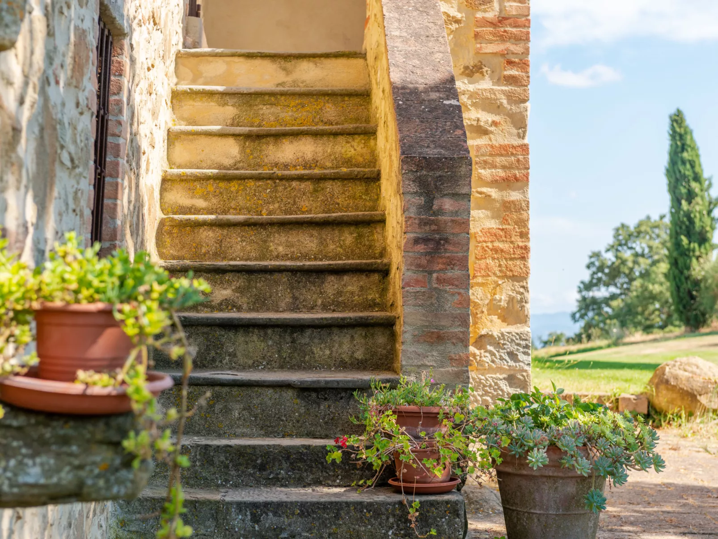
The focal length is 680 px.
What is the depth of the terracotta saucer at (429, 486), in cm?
260.9
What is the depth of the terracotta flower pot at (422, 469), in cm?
259.4
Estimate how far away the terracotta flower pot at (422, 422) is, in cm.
261.7
